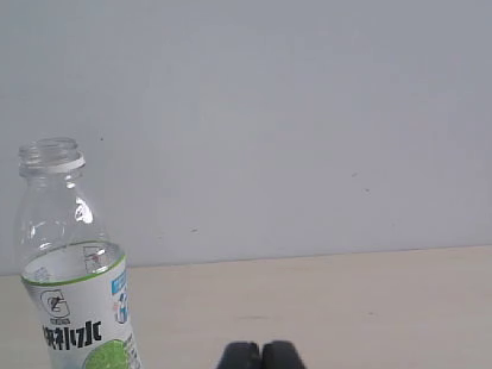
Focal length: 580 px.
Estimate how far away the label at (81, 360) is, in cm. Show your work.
Real size ≈ 6.1 cm
Edge pixels: (51, 367), (137, 348)
Size in pixels = √((137 − 51)² + (367 − 348)²) = 88 px
Distance = focal length × real size / size in pixels = 580 × 6.1 / 88 = 40.2 cm
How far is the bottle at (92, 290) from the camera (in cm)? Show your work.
Real size ≈ 6.2 cm
Edge pixels: (35, 304), (126, 282)
Size in pixels = √((126 − 35)² + (304 − 282)²) = 94 px
Distance = focal length × real size / size in pixels = 580 × 6.2 / 94 = 38.3 cm
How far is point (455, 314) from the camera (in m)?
0.571
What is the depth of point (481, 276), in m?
0.641
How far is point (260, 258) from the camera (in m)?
0.729
